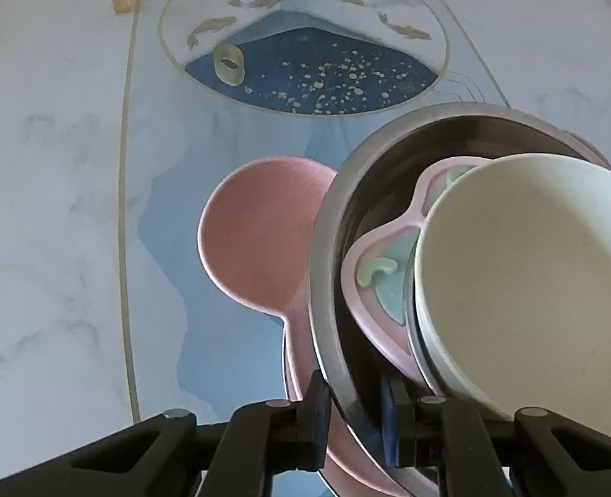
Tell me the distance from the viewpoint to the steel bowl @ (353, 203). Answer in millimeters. 170 mm
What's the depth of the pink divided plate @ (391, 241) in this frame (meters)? 0.152 m
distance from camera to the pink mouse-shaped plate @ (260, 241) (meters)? 0.204 m
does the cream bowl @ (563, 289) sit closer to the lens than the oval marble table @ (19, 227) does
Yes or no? Yes
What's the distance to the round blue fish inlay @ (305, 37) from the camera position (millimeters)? 353 mm
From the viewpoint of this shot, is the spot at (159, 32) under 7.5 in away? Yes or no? No
